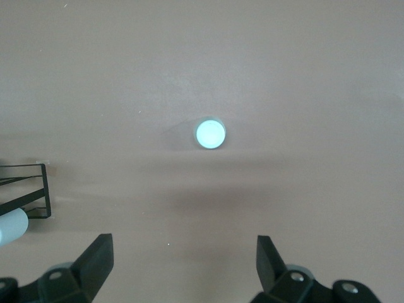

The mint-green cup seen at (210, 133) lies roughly 13.3 inches from the fingertips.
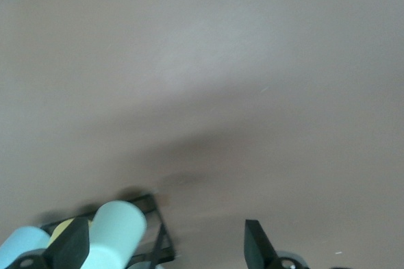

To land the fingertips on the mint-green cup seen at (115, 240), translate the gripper 3.0 inches to the left, 3.8 inches down and 5.9 inches forward.
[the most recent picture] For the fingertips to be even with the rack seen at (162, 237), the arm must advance 9.9 inches.
